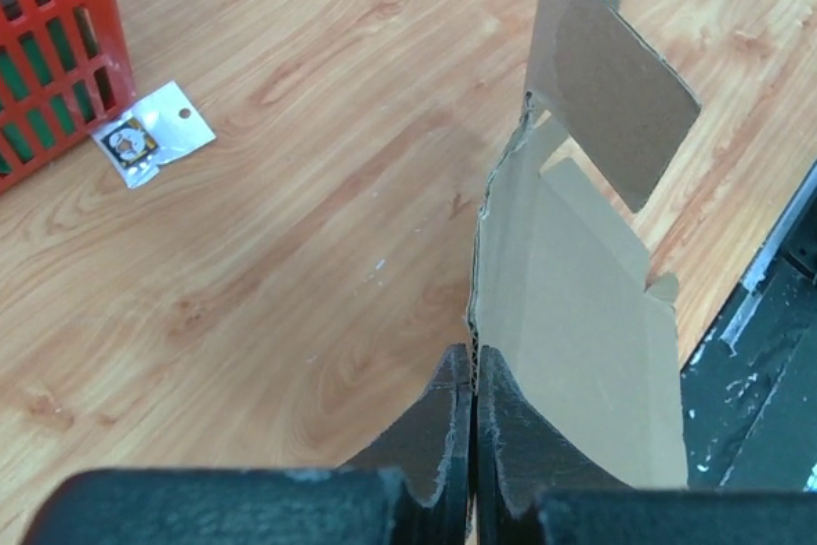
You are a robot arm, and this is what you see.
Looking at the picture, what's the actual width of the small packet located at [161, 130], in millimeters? ~63 millimeters
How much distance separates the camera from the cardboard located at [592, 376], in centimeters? ~36.7 centimeters
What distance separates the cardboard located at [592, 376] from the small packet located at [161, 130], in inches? ~12.9 inches
